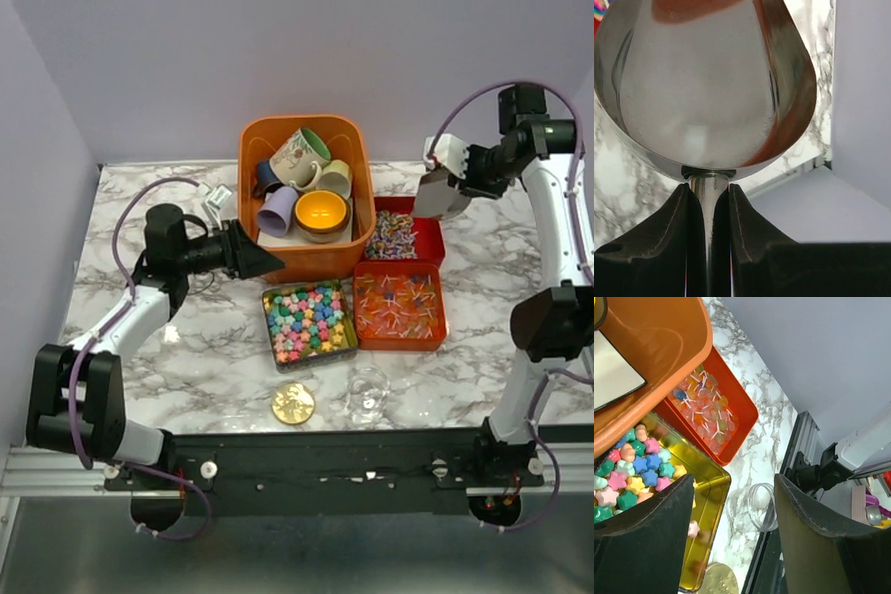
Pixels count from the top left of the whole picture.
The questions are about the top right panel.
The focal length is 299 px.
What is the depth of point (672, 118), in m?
0.15
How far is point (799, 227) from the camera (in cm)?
51.6
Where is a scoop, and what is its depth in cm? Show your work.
Pixel: (705, 81)
Edge pixels: (645, 161), (815, 81)
Size in pixels = sqrt((815 - 645)^2 + (161 - 81)^2) = 188 px
Physical size ≈ 10.7 cm
Depth = focal length * physical size / size in pixels = 299 * 10.7 / 188 = 17.0 cm
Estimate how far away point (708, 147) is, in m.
0.15
